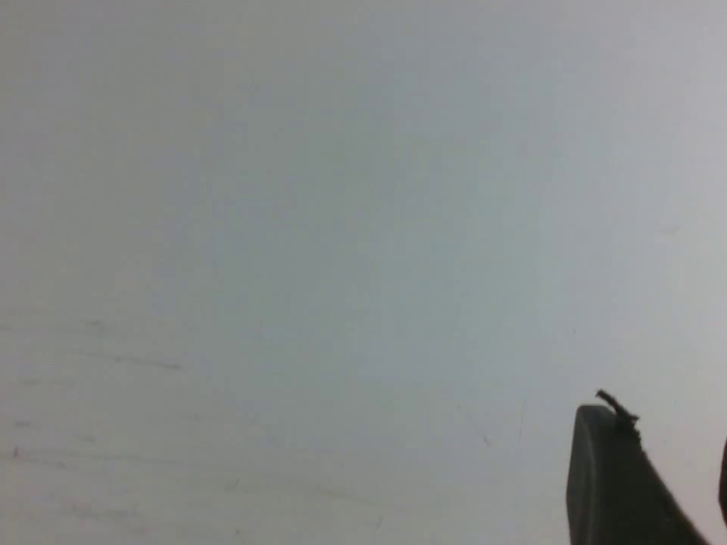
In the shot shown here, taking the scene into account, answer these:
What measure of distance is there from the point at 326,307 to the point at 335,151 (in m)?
0.082

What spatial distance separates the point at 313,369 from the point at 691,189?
220mm

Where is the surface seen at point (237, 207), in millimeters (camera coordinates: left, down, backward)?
(65, -33, -357)

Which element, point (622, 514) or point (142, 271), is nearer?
point (622, 514)

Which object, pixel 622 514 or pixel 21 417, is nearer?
pixel 622 514

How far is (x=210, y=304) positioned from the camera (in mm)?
354

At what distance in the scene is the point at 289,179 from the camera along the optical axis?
1.176 ft

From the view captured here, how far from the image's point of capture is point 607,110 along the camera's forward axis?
0.359 m

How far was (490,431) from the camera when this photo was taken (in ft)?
1.146

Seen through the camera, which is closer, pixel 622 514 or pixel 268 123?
pixel 622 514

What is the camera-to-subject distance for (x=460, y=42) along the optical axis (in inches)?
14.30

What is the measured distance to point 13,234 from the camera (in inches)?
14.06

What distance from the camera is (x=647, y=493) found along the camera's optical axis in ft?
0.289

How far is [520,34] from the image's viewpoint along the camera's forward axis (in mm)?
363

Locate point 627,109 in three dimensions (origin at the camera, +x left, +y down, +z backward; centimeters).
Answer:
(-14.1, -8.7, -35.9)

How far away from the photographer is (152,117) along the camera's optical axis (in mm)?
361

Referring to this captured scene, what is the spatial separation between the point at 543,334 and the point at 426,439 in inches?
3.21

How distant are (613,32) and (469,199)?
12.0 centimetres

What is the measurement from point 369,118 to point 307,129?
0.033 meters

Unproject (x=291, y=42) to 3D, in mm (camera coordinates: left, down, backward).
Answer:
(37, -121, -364)

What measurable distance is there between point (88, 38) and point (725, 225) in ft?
1.131
